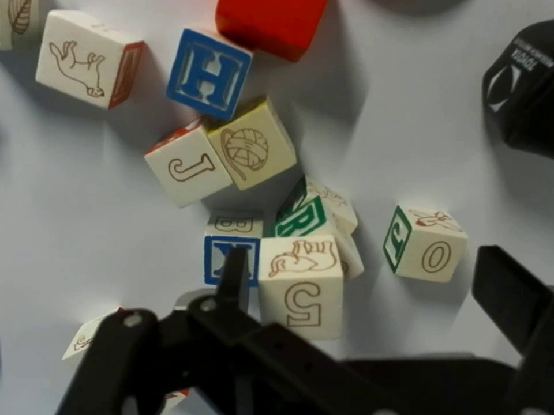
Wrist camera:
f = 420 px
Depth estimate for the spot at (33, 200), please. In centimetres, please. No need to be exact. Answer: 23 cm
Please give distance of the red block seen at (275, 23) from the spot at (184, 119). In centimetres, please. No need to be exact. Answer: 7 cm
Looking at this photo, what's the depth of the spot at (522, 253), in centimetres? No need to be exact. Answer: 24 cm
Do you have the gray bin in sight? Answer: no
